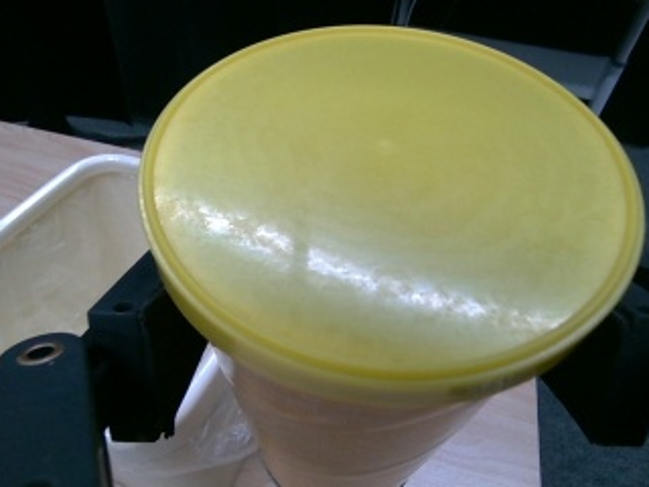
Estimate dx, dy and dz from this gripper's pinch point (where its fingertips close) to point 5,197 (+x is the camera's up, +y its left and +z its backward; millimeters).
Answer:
(57, 362, -370)

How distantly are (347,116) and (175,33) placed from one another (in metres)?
1.578

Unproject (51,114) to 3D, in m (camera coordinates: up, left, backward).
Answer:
(0.449, 0.951, -1.520)

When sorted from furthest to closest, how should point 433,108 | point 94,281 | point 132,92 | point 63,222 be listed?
point 132,92
point 94,281
point 63,222
point 433,108

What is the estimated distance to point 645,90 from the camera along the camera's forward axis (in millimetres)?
1594

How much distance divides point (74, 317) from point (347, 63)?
288 mm

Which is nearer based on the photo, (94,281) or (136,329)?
(136,329)

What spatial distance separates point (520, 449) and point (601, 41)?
5.383 ft

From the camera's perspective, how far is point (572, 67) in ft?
5.082

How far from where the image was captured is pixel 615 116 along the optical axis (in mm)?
1684

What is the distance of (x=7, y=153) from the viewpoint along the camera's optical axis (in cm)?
53.9

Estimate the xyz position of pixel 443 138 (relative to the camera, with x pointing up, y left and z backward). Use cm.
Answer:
(1.8, -2.1, -7.8)

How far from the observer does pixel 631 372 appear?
0.070 meters

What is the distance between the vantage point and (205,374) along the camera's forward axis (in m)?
0.185

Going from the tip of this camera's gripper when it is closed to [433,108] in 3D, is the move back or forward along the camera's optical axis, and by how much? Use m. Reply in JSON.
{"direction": "back", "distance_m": 0.030}

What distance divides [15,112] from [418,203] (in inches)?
70.31

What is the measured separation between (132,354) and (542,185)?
7.2cm

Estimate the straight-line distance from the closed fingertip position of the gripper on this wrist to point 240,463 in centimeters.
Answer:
23.9

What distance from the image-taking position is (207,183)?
71mm

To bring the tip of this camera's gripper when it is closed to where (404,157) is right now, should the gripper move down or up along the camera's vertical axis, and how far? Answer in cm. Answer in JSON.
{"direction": "up", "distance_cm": 2.1}

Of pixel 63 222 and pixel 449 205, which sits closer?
pixel 449 205

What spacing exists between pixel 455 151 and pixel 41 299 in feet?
0.937

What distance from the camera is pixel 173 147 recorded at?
7.5 centimetres

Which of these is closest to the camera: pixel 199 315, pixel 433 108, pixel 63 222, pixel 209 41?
pixel 199 315

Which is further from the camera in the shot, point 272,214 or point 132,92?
point 132,92

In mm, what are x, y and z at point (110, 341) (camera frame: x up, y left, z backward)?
(-16, 35, -71)

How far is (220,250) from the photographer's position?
6.3 cm
